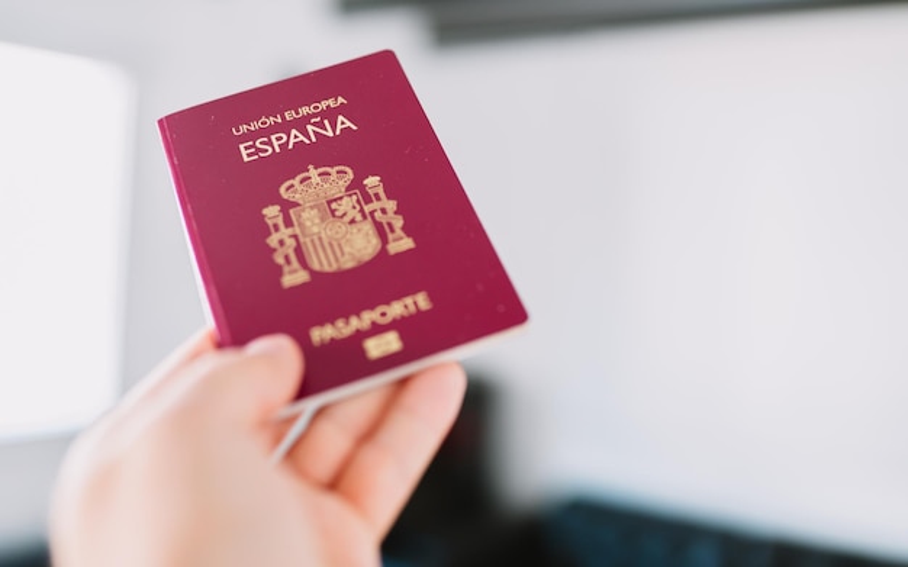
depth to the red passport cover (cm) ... 36.0
